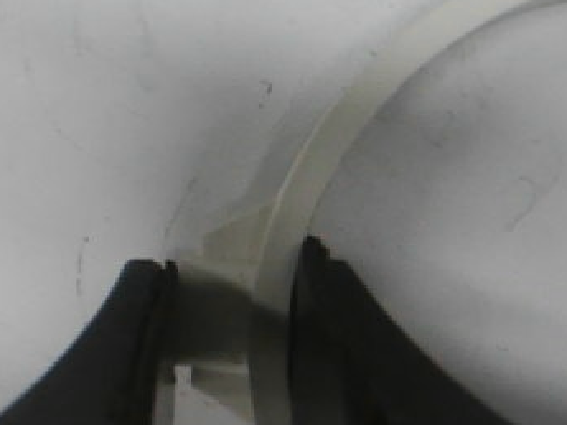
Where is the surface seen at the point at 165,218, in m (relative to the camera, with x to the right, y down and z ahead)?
(-0.020, 0.001, 0.137)

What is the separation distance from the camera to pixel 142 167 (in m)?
0.136

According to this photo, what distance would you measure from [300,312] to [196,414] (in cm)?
3.2

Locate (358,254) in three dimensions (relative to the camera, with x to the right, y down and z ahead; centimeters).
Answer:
(1.3, 0.7, 13.9)

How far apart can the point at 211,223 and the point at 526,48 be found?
61 mm

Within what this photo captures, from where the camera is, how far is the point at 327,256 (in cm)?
13.0

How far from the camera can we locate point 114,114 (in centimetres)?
13.6

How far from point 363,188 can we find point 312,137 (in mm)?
15

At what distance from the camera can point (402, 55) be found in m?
0.129

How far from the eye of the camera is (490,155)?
0.455 feet

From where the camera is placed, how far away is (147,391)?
0.089 metres

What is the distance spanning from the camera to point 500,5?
12.8cm

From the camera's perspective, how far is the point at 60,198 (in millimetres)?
136

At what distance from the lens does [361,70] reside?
0.137 meters

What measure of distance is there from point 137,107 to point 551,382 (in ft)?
0.272

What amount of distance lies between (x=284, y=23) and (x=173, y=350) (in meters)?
0.057

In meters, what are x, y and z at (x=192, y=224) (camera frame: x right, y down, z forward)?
(-0.016, 0.002, 0.137)

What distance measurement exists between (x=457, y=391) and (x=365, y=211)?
0.177 ft
